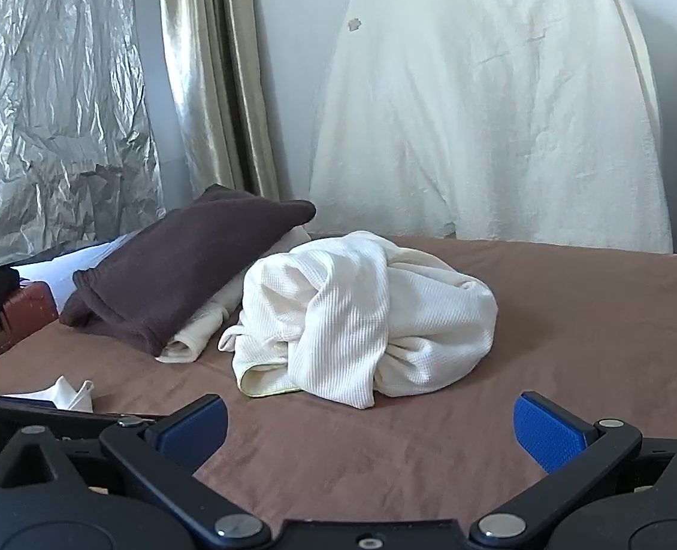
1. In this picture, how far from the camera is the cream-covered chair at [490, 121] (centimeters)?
About 83.0 cm
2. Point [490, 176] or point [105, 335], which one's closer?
Point [105, 335]
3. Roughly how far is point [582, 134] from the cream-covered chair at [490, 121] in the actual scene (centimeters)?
About 19.6 cm
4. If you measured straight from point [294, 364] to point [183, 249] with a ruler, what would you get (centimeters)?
About 24.7 cm
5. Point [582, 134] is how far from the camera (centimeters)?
About 77.4 cm
